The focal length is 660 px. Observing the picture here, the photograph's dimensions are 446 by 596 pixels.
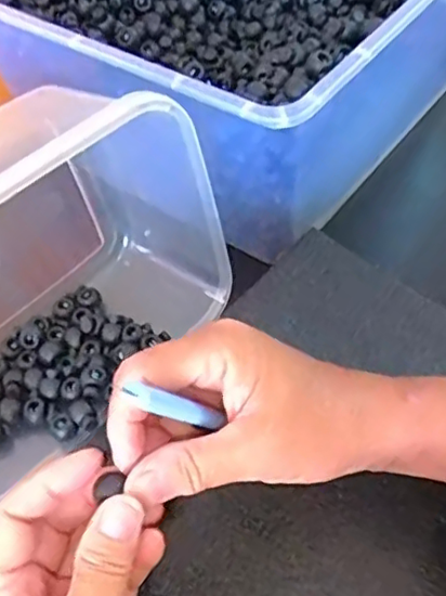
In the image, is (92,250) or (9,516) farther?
(92,250)

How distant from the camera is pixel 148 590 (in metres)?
0.314

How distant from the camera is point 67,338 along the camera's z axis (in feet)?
1.336

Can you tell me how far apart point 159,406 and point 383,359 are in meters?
0.181

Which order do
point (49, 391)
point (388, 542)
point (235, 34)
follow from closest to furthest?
point (388, 542) → point (49, 391) → point (235, 34)

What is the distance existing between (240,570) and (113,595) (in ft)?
0.303

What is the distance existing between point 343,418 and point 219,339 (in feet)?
0.198

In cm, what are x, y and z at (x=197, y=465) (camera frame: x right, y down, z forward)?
(-1.0, 6.7, 26.1)

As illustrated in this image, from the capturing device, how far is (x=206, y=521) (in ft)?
1.087

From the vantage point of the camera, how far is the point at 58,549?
0.277 metres

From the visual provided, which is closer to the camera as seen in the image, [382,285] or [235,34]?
[382,285]

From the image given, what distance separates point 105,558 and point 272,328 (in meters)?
0.187

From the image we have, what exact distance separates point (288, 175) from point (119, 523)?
21.1 cm

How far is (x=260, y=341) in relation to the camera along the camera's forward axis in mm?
279

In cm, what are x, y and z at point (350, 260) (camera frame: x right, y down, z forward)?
(8.1, -2.3, 41.9)

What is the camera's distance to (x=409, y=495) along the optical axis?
0.328 metres

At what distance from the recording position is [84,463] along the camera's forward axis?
0.866ft

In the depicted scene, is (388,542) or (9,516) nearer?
(9,516)

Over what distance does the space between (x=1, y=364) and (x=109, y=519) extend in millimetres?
184

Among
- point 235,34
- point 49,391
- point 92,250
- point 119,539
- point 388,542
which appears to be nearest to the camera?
point 119,539

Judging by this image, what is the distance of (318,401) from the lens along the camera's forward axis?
26.9cm

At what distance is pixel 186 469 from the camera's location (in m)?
0.261

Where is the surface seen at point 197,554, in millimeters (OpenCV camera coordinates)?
(-13, 127, 322)
